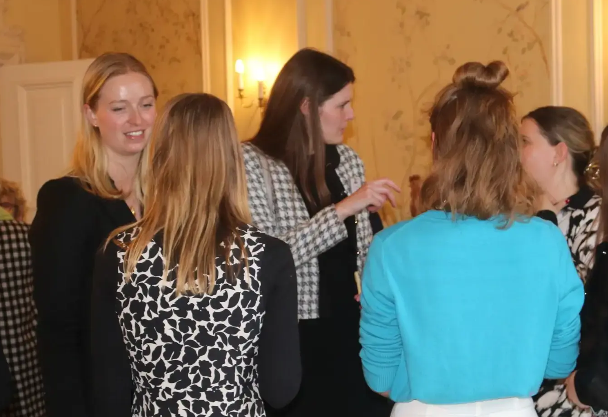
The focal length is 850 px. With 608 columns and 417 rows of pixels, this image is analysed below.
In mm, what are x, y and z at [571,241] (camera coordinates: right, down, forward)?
(801, 98, 2529)

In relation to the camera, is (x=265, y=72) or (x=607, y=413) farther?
(x=265, y=72)

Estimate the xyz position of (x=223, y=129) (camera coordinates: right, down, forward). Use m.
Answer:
(-0.16, -0.16, 1.74)

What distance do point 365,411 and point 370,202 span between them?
695 millimetres

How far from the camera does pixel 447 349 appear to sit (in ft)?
5.80

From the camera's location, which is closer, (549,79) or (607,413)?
(607,413)

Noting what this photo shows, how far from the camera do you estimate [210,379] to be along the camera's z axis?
5.49 feet

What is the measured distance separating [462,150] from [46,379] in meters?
1.07

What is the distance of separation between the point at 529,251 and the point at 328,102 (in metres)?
1.10

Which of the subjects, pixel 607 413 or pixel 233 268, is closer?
pixel 233 268

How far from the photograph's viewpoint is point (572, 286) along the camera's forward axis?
1.83 m

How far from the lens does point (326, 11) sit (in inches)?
222

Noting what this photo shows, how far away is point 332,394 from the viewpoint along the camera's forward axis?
2676mm

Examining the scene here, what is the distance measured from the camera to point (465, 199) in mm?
1738

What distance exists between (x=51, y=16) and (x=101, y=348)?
6.43 metres

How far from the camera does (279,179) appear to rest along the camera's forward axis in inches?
104

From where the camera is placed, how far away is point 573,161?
9.01 feet

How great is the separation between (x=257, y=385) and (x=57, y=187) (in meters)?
0.67

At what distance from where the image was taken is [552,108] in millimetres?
2834

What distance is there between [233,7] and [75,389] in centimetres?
478

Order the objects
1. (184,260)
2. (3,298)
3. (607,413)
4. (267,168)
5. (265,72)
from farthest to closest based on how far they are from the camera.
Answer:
(265,72) → (3,298) → (267,168) → (607,413) → (184,260)

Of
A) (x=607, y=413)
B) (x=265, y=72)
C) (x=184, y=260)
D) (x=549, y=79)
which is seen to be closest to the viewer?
(x=184, y=260)

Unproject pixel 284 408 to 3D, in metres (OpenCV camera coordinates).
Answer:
(-0.06, 0.62, 2.66)
